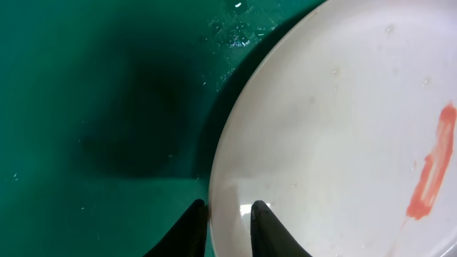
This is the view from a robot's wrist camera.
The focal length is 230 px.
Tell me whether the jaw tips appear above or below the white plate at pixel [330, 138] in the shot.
below
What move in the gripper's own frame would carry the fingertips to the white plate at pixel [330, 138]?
right: 1.9 inches, up: 0.8 inches and forward: 0.9 inches
